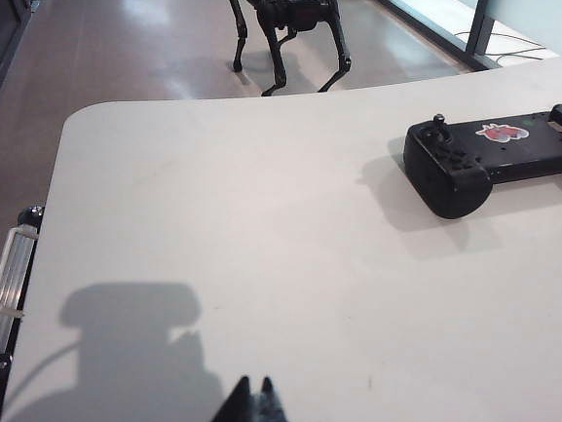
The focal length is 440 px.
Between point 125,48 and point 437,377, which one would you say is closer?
point 437,377

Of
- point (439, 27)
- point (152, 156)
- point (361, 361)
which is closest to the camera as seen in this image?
point (361, 361)

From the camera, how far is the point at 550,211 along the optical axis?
0.393 m

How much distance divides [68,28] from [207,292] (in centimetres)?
281.4

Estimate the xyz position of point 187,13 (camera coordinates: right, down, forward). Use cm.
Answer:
(-58.4, -123.9, 282.3)

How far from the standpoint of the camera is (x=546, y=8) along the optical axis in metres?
1.748

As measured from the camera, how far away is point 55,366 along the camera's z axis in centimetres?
28.2

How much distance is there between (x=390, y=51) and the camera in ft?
7.854

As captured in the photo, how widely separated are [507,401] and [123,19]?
2993 millimetres

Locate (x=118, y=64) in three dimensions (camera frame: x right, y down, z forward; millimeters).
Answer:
(-812, -731, 2263)

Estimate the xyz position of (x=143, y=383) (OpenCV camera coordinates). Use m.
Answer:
(-0.084, 0.105, 0.273)

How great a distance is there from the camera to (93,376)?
277 millimetres

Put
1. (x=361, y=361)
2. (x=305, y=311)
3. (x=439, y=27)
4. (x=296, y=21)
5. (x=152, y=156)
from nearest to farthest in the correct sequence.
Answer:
1. (x=361, y=361)
2. (x=305, y=311)
3. (x=152, y=156)
4. (x=296, y=21)
5. (x=439, y=27)

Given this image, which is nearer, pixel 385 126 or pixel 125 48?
pixel 385 126

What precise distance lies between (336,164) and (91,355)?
10.91 inches

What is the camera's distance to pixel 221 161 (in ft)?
1.476

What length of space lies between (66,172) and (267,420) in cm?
41.3

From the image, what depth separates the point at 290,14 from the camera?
5.401 ft

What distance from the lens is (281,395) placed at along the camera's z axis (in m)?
0.268

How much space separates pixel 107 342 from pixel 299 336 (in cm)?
12.6

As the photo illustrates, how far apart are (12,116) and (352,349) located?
6.674 feet

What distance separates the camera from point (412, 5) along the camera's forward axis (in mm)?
2751

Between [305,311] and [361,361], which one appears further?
[305,311]
